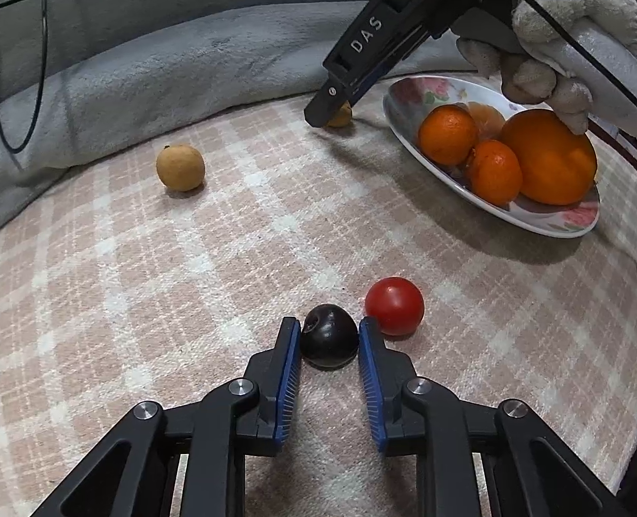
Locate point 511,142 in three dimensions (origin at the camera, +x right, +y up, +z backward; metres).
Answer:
(0.123, 0.073, -0.165)

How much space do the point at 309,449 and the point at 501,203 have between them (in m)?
0.162

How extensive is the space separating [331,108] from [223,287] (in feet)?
0.417

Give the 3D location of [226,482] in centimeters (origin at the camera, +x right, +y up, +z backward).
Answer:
(-1.8, -4.4, -4.9)

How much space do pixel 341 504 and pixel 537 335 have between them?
0.124 metres

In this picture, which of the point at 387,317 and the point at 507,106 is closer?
the point at 387,317

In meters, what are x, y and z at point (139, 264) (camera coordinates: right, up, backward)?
(-0.091, -0.004, -0.143)

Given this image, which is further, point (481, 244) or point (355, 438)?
point (481, 244)

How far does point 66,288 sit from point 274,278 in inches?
4.52

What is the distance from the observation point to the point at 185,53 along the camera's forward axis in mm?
175

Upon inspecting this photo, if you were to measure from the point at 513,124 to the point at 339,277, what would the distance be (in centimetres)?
15.1

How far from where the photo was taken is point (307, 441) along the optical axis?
0.346 ft

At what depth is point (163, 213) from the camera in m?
0.162

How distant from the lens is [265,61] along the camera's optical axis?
0.212 meters

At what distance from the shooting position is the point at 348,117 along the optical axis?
0.213 meters

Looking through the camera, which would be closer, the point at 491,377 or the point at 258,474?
the point at 258,474

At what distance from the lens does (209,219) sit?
163mm

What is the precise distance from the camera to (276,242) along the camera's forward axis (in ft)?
0.518

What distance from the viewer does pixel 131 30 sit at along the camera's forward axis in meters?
0.165

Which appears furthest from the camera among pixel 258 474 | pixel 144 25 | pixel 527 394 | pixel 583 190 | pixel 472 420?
pixel 144 25

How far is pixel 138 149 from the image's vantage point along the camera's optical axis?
19.3 cm

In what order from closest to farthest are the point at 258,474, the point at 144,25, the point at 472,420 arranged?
the point at 472,420 → the point at 258,474 → the point at 144,25

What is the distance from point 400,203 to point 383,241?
3.3 cm
